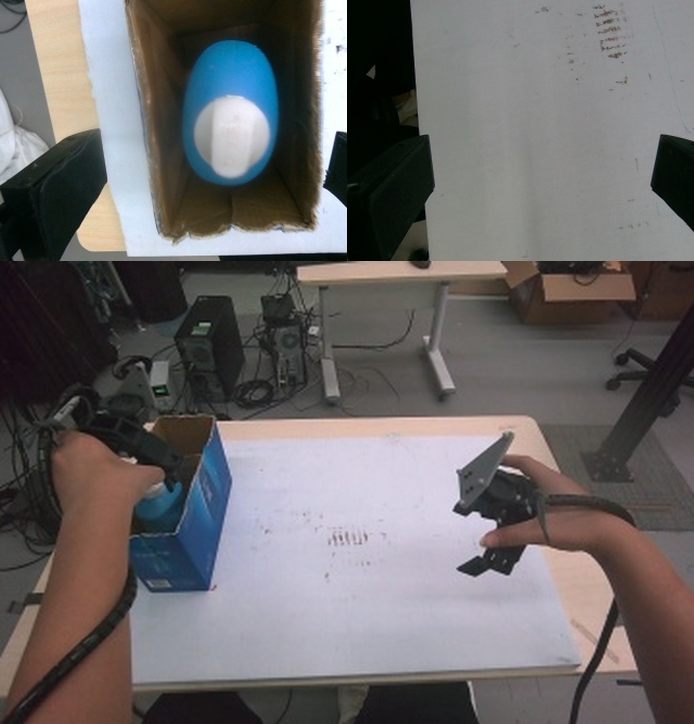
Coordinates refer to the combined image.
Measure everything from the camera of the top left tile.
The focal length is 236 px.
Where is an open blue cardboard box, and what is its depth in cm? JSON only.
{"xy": [149, 135], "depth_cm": 13.8}
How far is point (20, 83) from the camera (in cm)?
101.3
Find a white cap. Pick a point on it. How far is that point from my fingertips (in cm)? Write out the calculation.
Where the fingertips would meet: at (212, 146), depth ≈ 11.4 cm
White cap: at (231, 142), depth ≈ 9.5 cm
Forward = object depth − fingertip depth = 9.5 − 11.4 = -1.9 cm
Right of the fingertips ≈ 0.6 cm
Down from the fingertips ≈ -0.3 cm
Straight-line distance = √(forward² + right² + down²) = √((-1.9)² + 0.6² + (-0.3)²) = 2.0 cm
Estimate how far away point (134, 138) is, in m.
0.314
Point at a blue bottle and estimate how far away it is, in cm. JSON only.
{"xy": [230, 82], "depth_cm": 11.1}
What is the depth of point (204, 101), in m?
0.108
